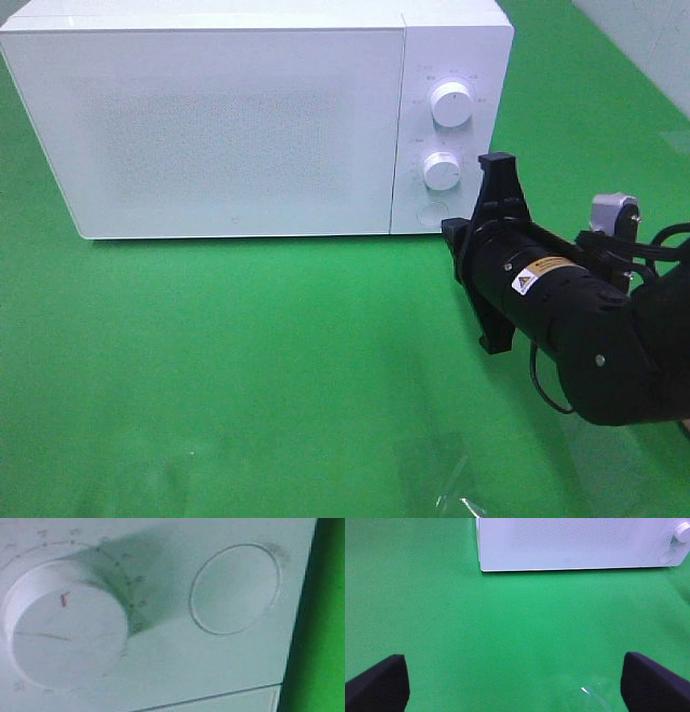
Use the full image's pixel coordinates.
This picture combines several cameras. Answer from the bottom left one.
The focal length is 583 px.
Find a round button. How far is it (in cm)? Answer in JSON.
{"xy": [235, 588], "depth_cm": 20.4}
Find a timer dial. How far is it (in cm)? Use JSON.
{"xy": [67, 623], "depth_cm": 17.2}
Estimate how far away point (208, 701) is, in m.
0.229
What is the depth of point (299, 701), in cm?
25.9
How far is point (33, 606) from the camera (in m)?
0.166
